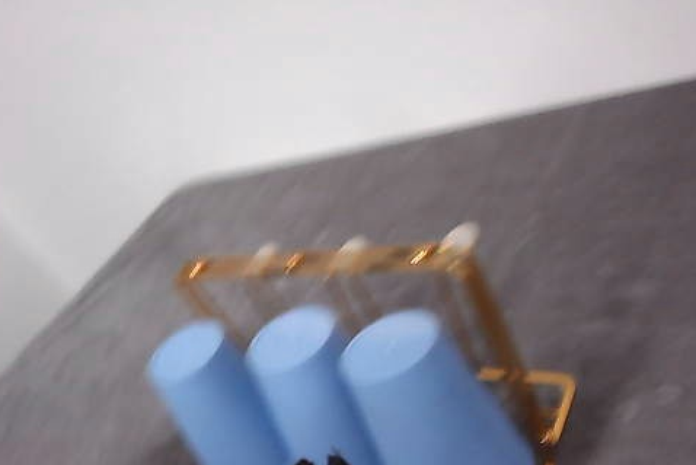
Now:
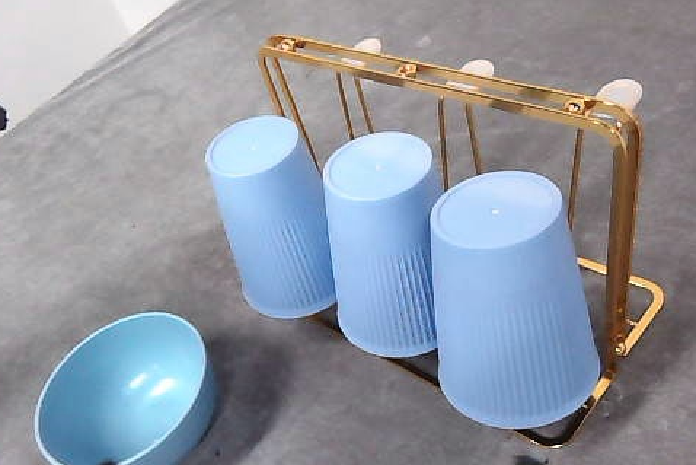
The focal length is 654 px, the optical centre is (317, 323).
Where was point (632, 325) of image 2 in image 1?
[555, 415]
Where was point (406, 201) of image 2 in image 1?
[325, 360]
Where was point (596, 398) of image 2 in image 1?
out of view
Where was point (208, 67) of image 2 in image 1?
[147, 302]
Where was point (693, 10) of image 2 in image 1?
[525, 160]
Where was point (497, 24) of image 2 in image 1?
[377, 208]
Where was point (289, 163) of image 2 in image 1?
[219, 358]
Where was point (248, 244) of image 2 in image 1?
[204, 434]
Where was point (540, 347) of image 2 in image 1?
[468, 448]
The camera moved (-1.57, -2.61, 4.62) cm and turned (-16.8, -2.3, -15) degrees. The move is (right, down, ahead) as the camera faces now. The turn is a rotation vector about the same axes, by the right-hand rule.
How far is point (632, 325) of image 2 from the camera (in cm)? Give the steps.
Same point in image 1: (555, 415)
Lens distortion: small
With the camera's turn undone = (555, 415) rotated by (16.8, 2.3, 15) degrees = (575, 287)
Parallax in x = 575 - 632 = -57 px
Pixels from centre = 575 - 317 = 258 px
Depth = (focal length * move right - pixels from centre * move ahead) / parallax = (654 * (-1.57) - 258 * 4.62) / (-57) = (-1026.78 - 1191.96) / (-57) = -2218.74 / (-57) = 38.9 cm
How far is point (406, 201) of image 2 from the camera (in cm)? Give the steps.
Same point in image 1: (325, 360)
Lens distortion: small
With the camera's turn undone = (325, 360) rotated by (16.8, 2.3, 15) degrees = (367, 172)
Parallax in x = 367 - 406 = -39 px
Pixels from centre = 367 - 317 = 50 px
Depth = (focal length * move right - pixels from centre * move ahead) / parallax = (654 * (-1.57) - 50 * 4.62) / (-39) = (-1026.78 - 231) / (-39) = -1257.78 / (-39) = 32.3 cm
